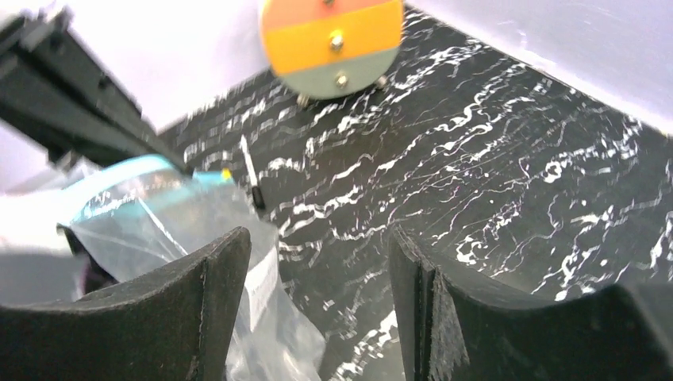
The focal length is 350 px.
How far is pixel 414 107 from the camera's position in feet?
2.09

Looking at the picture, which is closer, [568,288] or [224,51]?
[568,288]

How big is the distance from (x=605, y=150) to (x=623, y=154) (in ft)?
0.08

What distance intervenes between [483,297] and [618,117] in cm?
67.0

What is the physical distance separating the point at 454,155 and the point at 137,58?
598 mm

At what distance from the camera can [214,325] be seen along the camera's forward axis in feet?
0.34

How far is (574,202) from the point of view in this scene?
1.607 feet

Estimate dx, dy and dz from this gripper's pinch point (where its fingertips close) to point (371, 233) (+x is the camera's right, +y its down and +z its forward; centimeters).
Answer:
(6.0, 4.1, 36.0)

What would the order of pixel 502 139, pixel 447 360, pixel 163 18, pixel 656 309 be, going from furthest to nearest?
pixel 163 18, pixel 502 139, pixel 447 360, pixel 656 309

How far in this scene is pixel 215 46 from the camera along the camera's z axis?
70.2 cm

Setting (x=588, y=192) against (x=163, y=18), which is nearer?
(x=588, y=192)

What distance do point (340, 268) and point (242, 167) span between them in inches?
10.39

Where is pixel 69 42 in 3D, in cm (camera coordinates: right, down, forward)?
(-17.1, -9.7, 21.7)

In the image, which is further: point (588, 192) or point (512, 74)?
point (512, 74)

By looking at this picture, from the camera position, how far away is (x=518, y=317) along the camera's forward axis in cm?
4.9

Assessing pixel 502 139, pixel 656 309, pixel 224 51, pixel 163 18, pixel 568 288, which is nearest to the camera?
pixel 656 309

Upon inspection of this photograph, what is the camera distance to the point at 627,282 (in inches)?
16.66

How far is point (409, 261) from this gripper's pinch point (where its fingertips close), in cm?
5.0

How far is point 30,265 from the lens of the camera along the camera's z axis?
534mm

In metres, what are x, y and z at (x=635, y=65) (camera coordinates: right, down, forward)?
(0.467, -0.201, 0.533)

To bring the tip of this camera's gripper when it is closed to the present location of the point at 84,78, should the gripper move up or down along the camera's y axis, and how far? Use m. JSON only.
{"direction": "up", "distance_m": 0.093}

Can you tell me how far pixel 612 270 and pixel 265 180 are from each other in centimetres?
51.3

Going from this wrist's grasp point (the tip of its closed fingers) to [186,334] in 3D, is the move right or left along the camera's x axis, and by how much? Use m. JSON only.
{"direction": "left", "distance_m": 0.029}

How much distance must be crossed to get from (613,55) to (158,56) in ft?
2.61

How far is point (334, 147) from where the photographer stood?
2.001ft

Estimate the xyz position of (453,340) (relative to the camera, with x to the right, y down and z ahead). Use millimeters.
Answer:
(25, 31, 74)

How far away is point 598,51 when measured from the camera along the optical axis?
0.56 metres
